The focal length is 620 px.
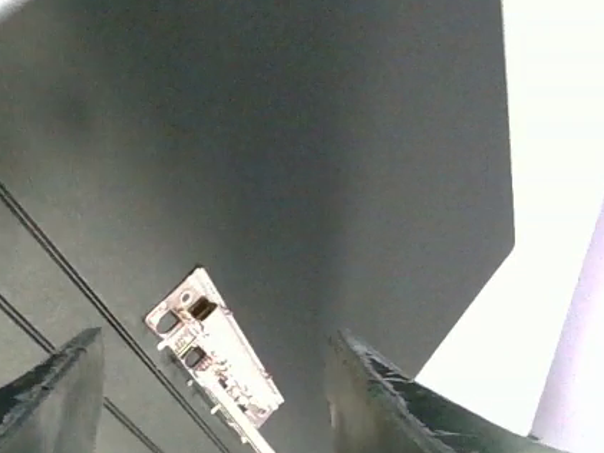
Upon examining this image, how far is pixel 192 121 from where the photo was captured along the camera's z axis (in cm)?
18.7

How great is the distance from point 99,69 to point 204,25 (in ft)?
0.119

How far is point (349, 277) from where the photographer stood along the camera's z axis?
0.284 meters

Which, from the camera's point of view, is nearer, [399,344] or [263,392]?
[263,392]

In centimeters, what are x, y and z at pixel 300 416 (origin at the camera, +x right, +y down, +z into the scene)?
(-0.1, 9.2, 29.6)

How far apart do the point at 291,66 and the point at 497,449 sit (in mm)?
157

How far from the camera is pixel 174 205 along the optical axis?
191mm

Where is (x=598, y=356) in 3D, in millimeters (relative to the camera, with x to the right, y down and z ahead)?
(281, 125, 622)

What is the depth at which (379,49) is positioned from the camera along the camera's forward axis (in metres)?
0.243

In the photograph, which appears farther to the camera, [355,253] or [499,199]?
[499,199]

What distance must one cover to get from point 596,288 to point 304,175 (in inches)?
17.47

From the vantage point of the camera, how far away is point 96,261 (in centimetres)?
17.6

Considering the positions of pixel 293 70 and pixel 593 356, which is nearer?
pixel 293 70

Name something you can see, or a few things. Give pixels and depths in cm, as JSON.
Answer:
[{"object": "circuit board", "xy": [225, 359], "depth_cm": 23.7}]

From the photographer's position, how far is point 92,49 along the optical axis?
154 millimetres

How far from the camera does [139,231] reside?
0.185 metres

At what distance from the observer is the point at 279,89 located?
210 millimetres

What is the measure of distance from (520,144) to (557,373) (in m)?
0.348
